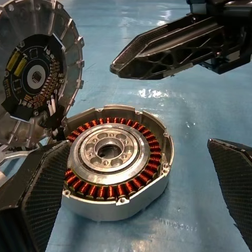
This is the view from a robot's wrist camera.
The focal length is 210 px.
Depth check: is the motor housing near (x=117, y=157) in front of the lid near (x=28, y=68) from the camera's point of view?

no

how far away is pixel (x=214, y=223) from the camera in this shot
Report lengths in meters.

Pixel (x=214, y=223) sits about 0.135 m away.

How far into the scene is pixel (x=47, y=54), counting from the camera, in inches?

That's 5.2 in.

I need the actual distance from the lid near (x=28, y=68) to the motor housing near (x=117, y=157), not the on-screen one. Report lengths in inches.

They're about 3.2 in apart.

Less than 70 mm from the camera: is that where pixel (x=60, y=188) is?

no

